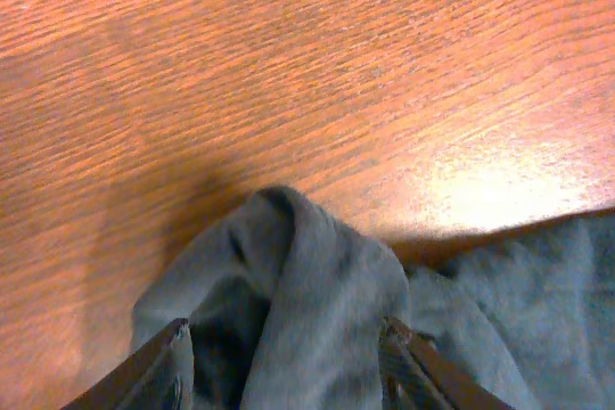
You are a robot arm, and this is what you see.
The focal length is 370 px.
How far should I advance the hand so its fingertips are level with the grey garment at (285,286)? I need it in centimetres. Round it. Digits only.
3
